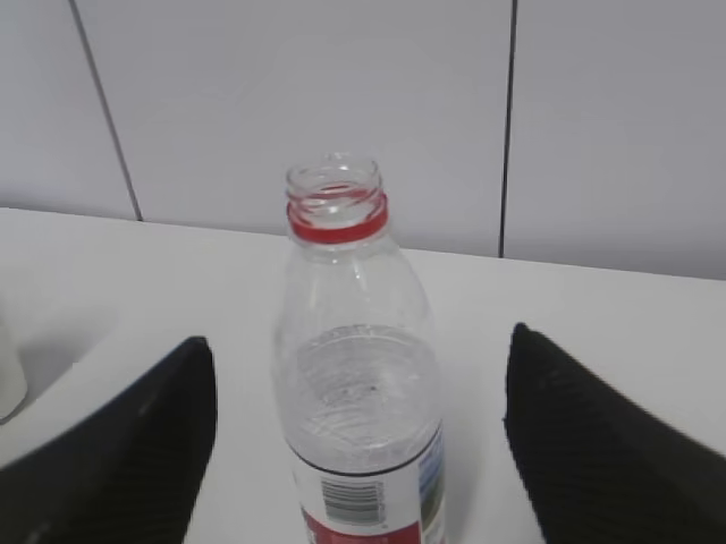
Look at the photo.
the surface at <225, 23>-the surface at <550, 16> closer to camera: The surface at <550, 16>
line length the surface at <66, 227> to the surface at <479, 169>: 47 cm
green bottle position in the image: Not in view
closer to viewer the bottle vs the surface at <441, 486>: The bottle
